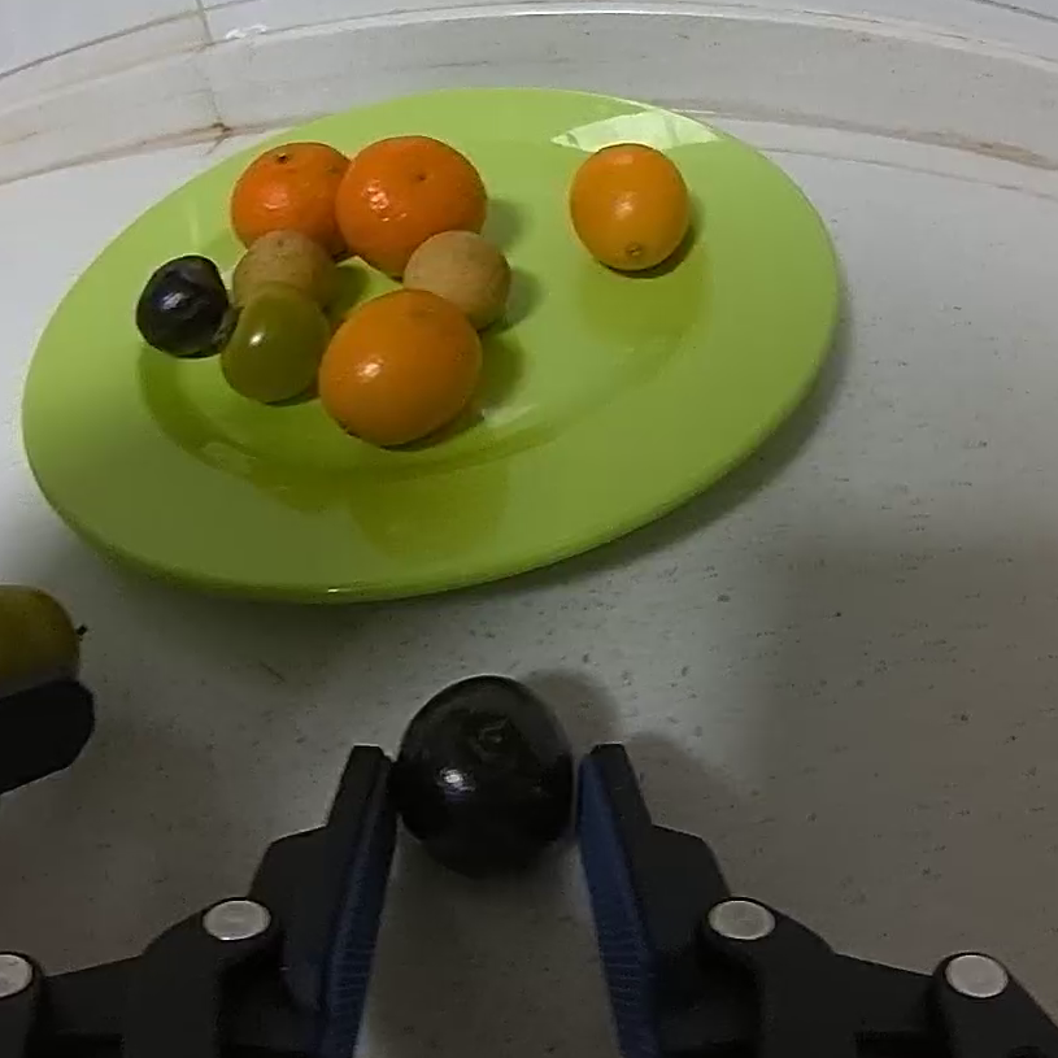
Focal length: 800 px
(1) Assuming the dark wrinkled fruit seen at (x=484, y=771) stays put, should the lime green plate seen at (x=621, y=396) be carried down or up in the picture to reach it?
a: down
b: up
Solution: a
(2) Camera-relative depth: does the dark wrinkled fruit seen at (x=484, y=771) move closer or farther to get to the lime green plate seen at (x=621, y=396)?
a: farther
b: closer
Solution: a
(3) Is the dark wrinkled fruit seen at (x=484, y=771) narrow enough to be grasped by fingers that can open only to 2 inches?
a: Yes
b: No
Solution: a
